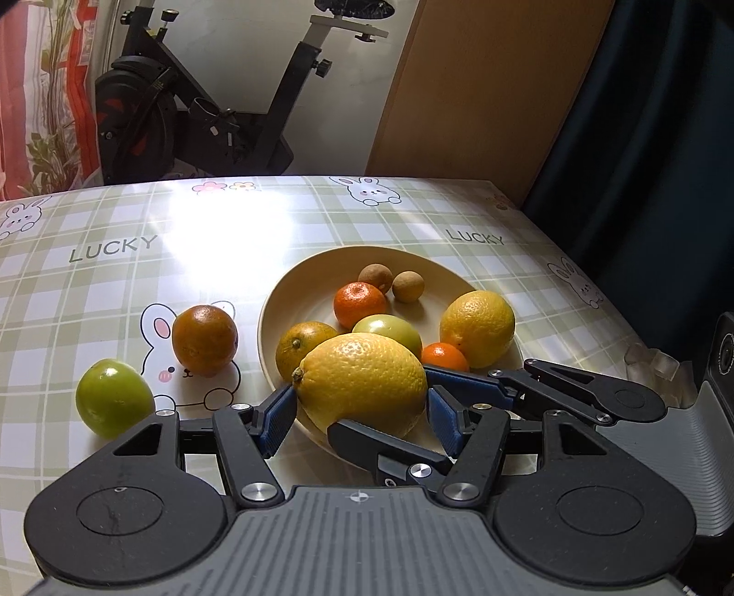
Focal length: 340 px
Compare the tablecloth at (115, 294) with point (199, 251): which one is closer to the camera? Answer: The tablecloth at (115, 294).
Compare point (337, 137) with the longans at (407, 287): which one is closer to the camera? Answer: The longans at (407, 287).
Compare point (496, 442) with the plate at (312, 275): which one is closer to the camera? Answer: Point (496, 442).
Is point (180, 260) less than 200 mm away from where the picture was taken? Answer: No.
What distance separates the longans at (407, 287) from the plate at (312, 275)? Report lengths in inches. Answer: About 3.0 in.
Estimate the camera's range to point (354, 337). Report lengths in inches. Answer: About 5.9 in.
